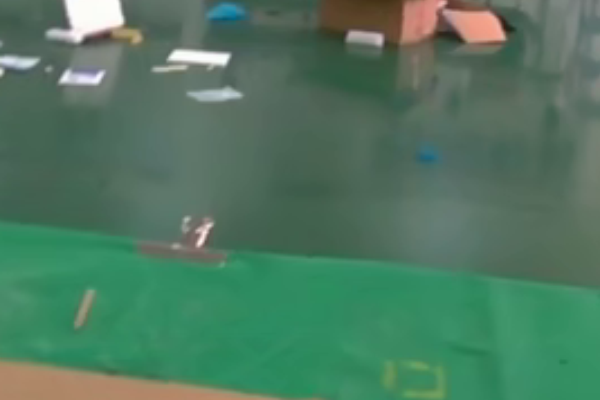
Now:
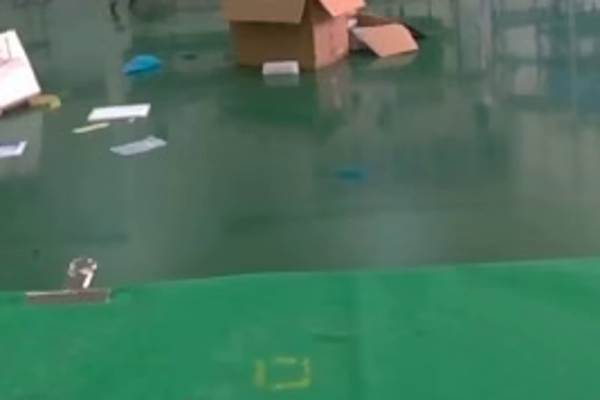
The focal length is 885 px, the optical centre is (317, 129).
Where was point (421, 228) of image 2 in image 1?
[488, 224]
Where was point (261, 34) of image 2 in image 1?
[350, 1]
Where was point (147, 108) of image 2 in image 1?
[227, 58]
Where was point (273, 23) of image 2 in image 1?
out of view
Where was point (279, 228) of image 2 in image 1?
[344, 200]
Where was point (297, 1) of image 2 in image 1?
out of view
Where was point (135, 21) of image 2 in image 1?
out of view
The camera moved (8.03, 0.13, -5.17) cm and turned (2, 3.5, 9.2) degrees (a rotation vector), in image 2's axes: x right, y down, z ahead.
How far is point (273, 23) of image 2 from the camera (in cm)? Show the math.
In image 1: out of view, so can't triangulate
Depth ≈ 437.9 cm
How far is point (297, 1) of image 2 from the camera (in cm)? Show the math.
In image 1: out of view, so can't triangulate
Depth ≈ 428.9 cm
